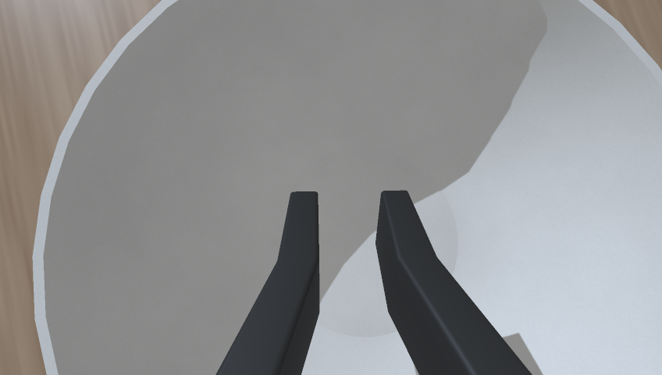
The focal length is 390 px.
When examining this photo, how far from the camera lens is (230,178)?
0.534 feet

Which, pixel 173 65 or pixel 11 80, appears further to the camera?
pixel 11 80

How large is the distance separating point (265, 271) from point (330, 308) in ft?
0.103

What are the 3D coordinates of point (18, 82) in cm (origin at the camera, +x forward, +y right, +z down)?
(18.0, -14.3, -4.8)

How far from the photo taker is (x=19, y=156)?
176 mm

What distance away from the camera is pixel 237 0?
0.427 feet

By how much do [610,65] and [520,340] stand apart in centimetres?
10.1

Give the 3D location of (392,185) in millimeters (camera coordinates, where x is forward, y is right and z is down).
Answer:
(171, 27, -1)

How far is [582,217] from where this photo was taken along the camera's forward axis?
0.475 feet

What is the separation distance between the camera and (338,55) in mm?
157

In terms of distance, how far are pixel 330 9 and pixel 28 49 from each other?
0.145m

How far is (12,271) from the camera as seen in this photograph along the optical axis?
17.0cm

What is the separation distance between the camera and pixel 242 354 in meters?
0.073

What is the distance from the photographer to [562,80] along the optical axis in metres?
0.138

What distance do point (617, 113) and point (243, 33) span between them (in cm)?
12.9

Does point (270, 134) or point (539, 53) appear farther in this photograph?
point (270, 134)

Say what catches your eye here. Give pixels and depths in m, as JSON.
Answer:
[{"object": "bowl", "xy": [350, 121], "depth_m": 0.172}]

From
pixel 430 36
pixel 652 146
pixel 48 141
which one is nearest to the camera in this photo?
pixel 652 146
